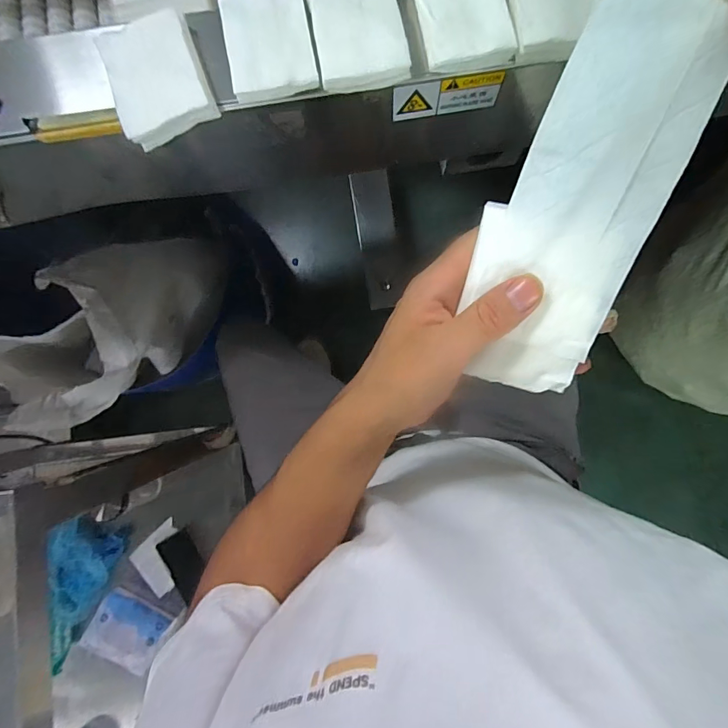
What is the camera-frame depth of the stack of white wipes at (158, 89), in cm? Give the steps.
Edges: (134, 21), (178, 136)
Physical span across the view ≈ 10.3 cm
Apparent span = √((178 - 134)² + (136 - 21)²) = 123 px
Focal length ≈ 420 px
Depth = focal length · physical span / apparent span = 420 · 10.3 / 123 = 35.2 cm
